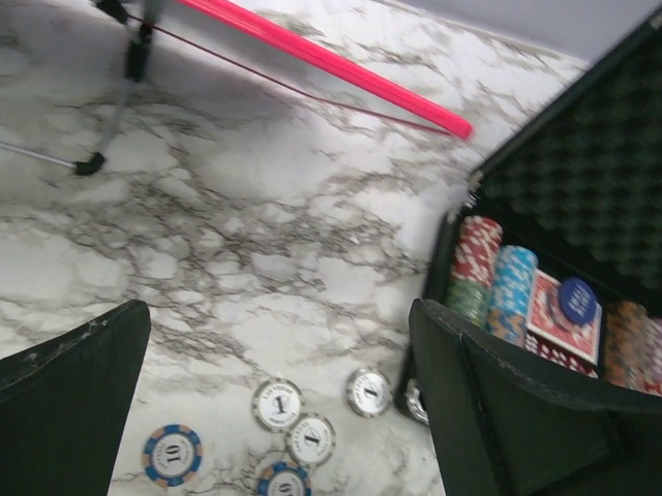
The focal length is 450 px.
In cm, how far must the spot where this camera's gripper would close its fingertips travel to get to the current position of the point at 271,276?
22.7

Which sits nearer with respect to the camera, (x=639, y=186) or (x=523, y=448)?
(x=523, y=448)

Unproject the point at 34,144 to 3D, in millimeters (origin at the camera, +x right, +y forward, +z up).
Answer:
(-228, 329, 80)

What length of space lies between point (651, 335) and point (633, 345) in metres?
0.044

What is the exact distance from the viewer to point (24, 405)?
0.076m

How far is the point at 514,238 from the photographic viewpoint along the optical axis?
0.443 m

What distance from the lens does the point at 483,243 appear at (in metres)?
0.414

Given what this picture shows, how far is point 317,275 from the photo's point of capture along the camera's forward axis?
15.34 inches

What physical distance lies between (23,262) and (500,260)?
39.8 cm

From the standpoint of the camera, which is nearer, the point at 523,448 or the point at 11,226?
the point at 523,448

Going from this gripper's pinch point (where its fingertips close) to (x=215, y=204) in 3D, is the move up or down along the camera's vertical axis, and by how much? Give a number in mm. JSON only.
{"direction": "up", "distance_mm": 58}

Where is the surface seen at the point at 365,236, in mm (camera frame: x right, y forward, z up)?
(32, 423, 11)

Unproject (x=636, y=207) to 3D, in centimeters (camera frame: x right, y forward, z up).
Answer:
(27.5, 41.9, 3.7)

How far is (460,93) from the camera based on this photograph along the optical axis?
0.540 meters

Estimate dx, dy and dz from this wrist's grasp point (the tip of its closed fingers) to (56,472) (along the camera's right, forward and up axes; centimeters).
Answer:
(-3.9, -6.1, -2.5)

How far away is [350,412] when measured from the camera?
36.3 cm

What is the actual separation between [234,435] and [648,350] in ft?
1.374

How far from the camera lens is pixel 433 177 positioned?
0.479m

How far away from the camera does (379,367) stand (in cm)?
38.5

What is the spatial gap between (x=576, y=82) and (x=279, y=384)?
324mm

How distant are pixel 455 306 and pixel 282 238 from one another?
0.521ft

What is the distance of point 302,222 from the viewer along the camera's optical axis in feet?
1.314

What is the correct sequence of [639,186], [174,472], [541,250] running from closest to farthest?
[174,472] < [639,186] < [541,250]

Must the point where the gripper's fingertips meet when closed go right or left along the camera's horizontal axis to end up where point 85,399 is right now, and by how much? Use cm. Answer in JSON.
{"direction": "left", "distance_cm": 4.0}

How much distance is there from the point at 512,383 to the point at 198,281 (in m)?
0.298

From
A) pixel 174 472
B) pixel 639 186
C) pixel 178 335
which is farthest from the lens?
pixel 639 186

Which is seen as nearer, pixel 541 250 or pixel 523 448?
pixel 523 448
